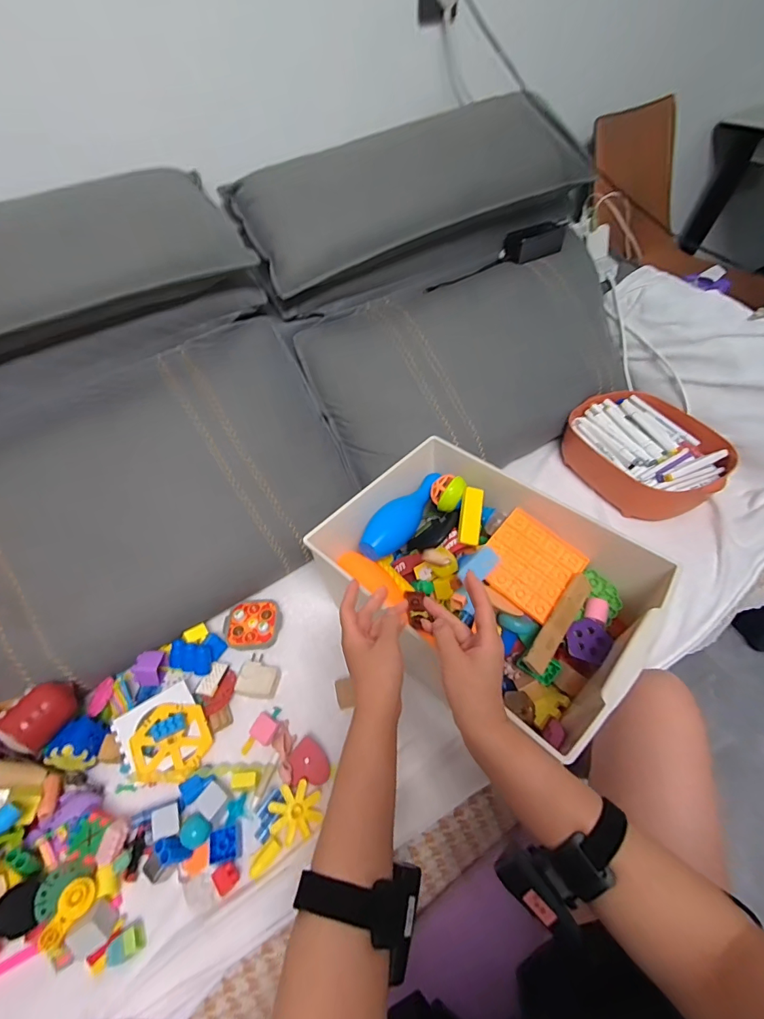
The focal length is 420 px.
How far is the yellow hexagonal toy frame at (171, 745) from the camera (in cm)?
56.4
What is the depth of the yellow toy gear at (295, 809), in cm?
51.3
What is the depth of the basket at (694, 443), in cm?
82.0
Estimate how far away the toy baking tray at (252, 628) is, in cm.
67.7
